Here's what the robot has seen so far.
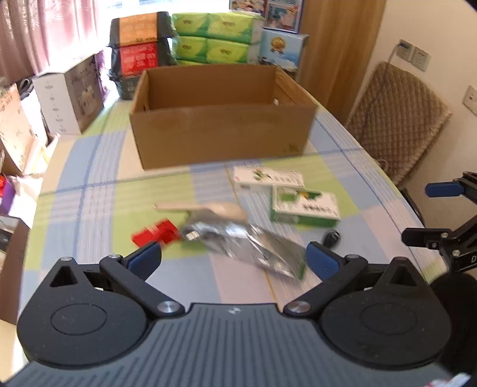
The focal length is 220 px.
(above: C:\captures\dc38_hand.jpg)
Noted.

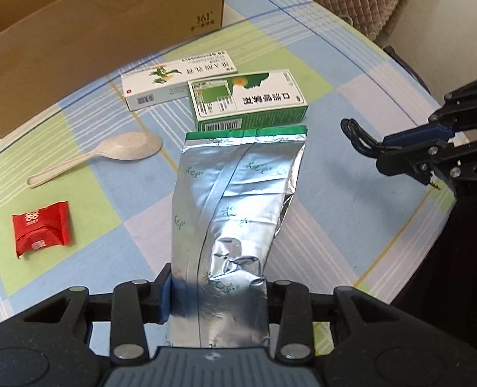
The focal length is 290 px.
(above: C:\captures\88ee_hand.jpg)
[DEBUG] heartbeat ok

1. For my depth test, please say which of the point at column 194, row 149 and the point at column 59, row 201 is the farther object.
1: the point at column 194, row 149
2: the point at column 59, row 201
2
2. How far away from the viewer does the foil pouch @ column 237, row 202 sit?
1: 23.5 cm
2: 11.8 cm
2
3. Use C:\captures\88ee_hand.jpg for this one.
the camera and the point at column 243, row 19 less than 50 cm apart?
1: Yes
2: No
1
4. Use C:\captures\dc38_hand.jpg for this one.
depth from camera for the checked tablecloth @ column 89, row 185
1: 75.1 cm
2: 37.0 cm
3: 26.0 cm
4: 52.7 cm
2
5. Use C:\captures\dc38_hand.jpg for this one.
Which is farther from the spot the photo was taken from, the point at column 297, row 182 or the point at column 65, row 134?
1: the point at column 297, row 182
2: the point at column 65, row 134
2
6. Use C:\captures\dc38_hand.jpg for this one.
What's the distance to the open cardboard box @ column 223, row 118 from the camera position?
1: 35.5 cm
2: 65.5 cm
1
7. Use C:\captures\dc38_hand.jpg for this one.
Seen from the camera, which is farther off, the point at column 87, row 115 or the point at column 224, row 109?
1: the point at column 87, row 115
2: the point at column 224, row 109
1
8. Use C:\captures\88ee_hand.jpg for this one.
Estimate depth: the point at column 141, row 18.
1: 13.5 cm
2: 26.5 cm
2
